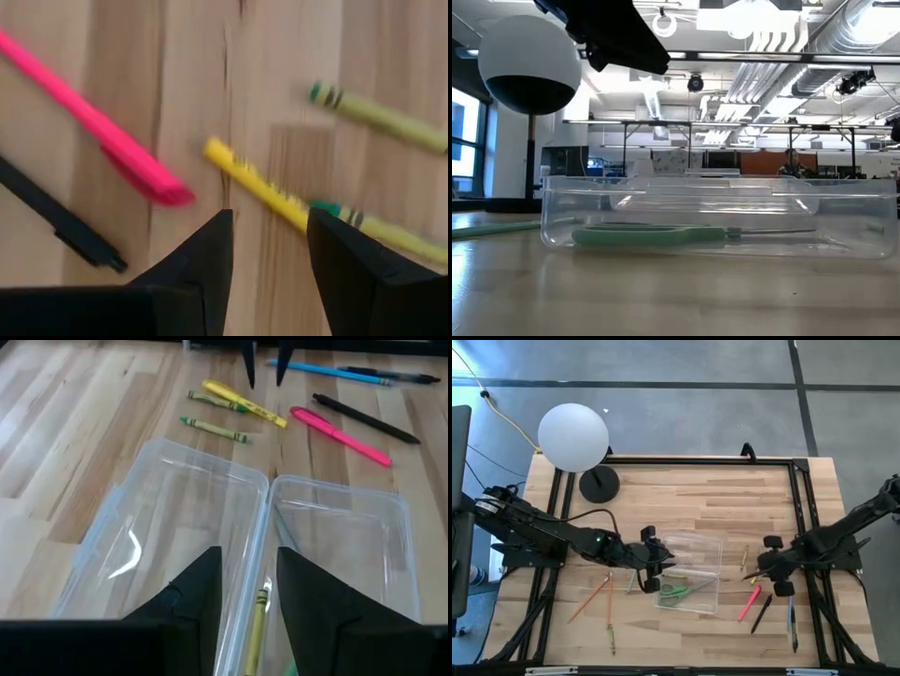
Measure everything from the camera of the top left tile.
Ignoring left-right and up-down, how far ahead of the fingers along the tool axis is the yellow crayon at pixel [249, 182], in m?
About 0.04 meters along the axis.
